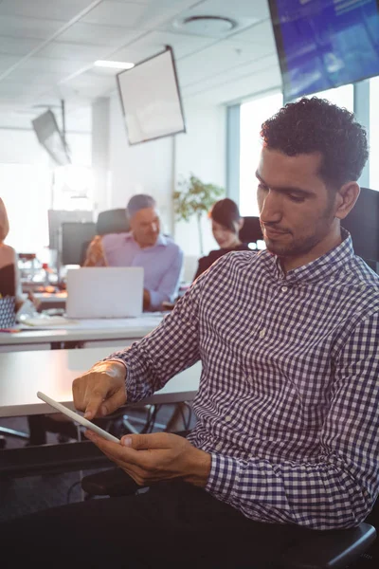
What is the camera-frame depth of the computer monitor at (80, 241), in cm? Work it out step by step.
Edges: (78, 222), (78, 265)
Real span across the line of sight ≈ 36.2 cm
Span in pixels = 265 - 222 = 43 px
Focal length ≈ 690 px
Distance = focal length × real span / span in pixels = 690 × 36.2 / 43 = 580.9 cm
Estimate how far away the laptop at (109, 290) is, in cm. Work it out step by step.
Edges: (66, 293), (142, 293)
Real span across the line of sight ≈ 35.1 cm
Span in pixels = 142 - 66 = 76 px
Distance = focal length × real span / span in pixels = 690 × 35.1 / 76 = 318.7 cm
